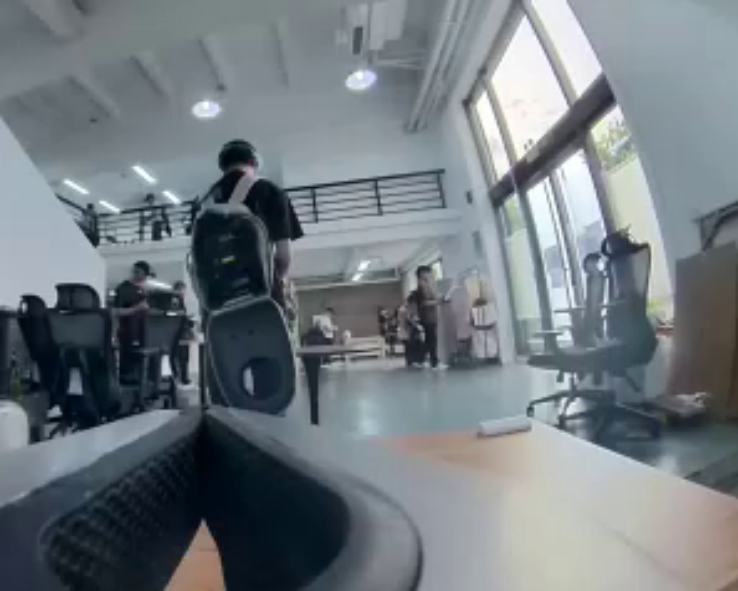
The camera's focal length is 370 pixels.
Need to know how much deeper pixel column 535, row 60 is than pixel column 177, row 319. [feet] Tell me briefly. The extra depth of pixel column 535, row 60 over pixel column 177, row 319 is 4.7 feet.
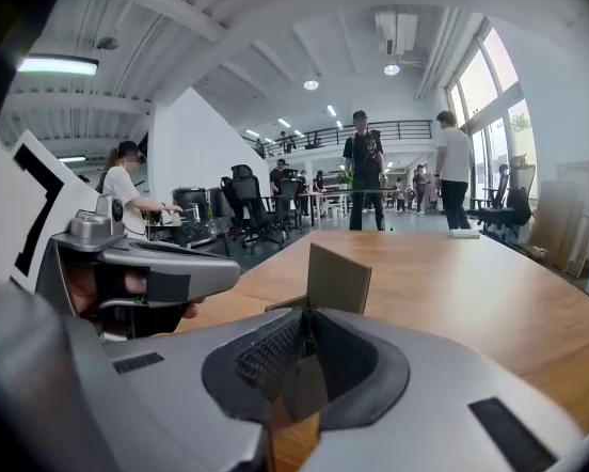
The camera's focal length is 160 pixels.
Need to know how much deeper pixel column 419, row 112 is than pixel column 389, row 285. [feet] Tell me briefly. The extra depth of pixel column 419, row 112 over pixel column 389, row 285 is 10.7 feet.
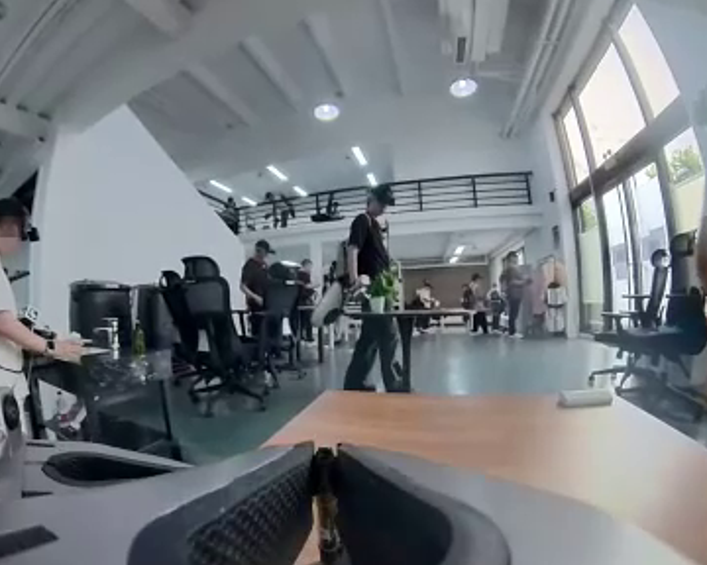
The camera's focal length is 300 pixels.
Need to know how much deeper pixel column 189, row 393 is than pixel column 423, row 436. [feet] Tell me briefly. The extra depth of pixel column 189, row 393 over pixel column 423, row 436 is 4.8 feet.
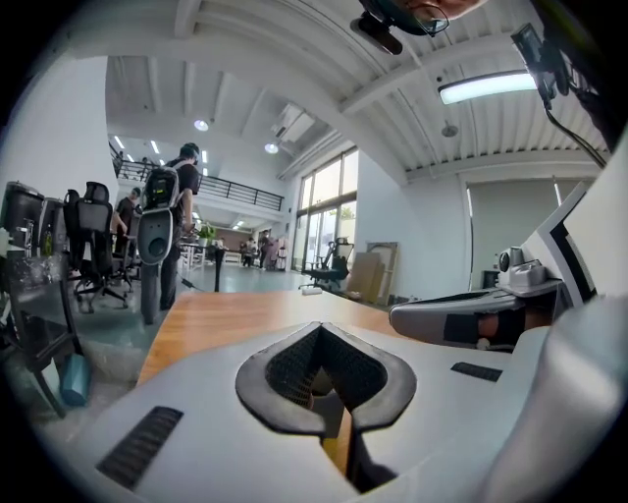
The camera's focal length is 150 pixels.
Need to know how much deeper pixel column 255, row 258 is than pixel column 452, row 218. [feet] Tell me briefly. The extra depth of pixel column 255, row 258 over pixel column 452, row 218 is 11.2 feet.
